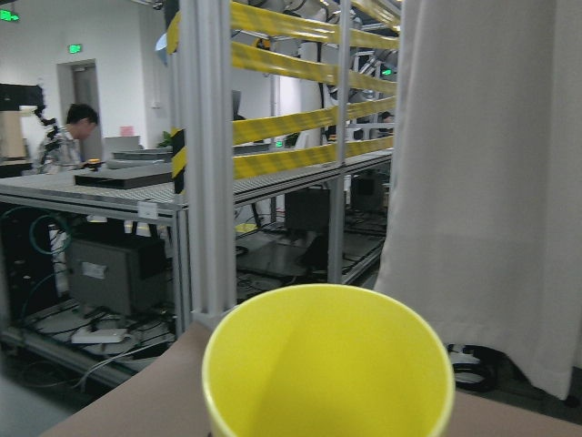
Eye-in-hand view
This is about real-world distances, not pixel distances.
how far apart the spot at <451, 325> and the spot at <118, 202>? About 104.8cm, straight-line.
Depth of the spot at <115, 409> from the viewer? Its depth is about 30.7cm.
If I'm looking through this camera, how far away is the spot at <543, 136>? It's about 77.0cm away.
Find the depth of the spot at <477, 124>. The depth is 83.9cm.
